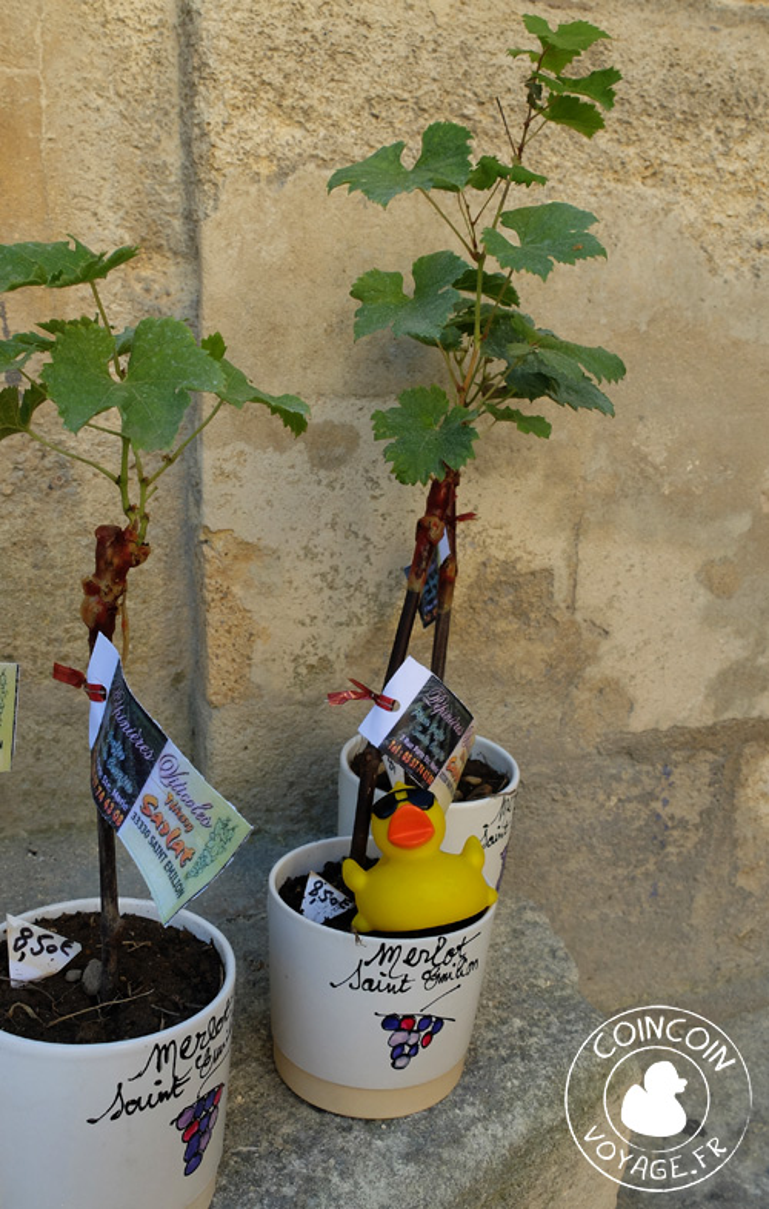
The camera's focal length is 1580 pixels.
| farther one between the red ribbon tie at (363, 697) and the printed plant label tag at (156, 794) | The red ribbon tie |
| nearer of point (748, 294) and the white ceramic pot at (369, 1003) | The white ceramic pot at (369, 1003) |
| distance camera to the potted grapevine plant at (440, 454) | 0.855 m |
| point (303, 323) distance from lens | 1.012 m |
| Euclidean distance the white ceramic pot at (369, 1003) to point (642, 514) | 0.444 m |
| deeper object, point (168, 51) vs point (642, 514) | Point (642, 514) |
